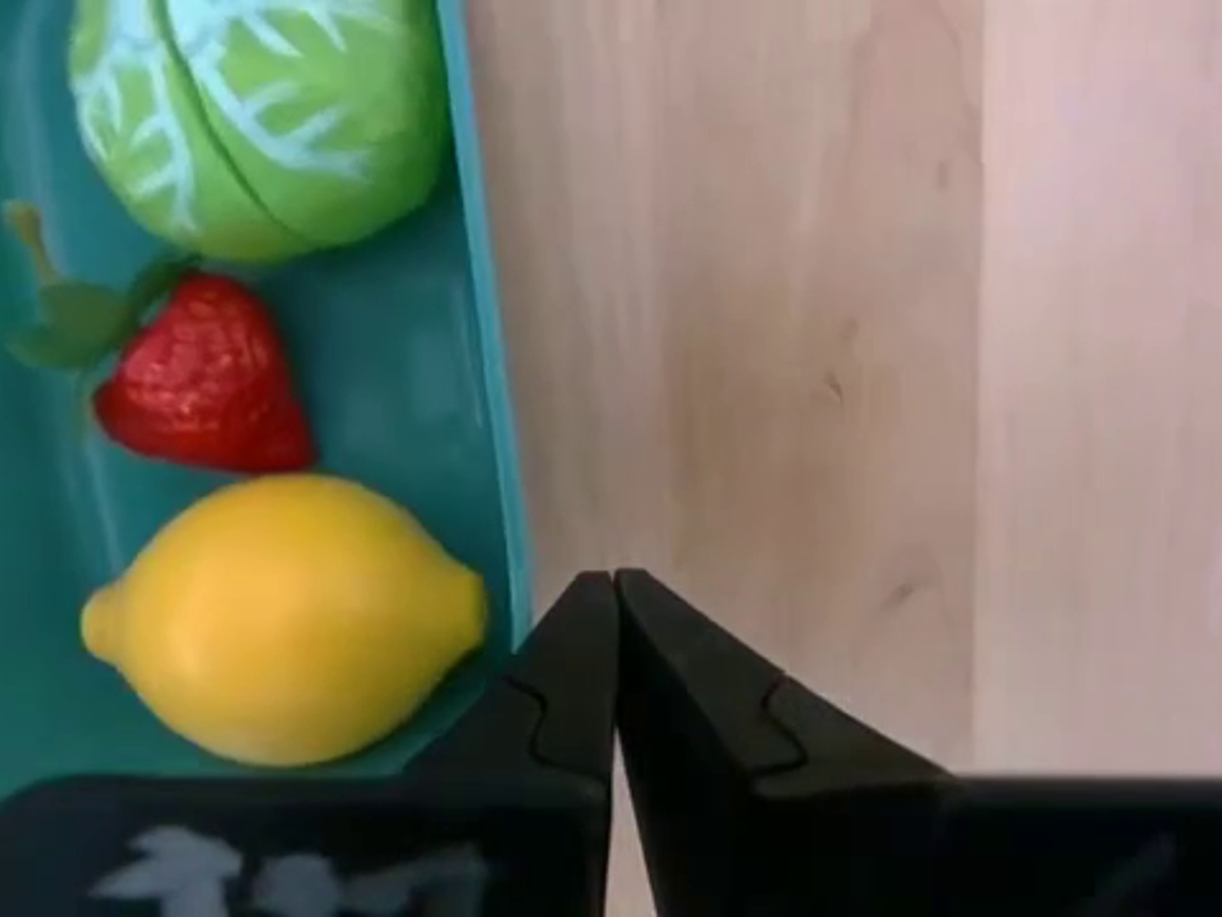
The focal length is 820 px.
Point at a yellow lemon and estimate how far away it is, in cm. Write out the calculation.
Pixel: (283, 625)
Edge pixels: (176, 729), (398, 508)
Apparent span = sqrt((398 - 176)^2 + (729 - 508)^2) = 313 px
Actual span ≈ 4.2 cm
Depth = focal length * actual span / apparent span = 820 * 4.2 / 313 = 11.0 cm
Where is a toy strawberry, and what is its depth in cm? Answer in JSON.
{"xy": [199, 408], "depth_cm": 12.8}
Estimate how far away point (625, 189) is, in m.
0.13
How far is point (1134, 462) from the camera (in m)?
0.12
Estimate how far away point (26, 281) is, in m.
0.15
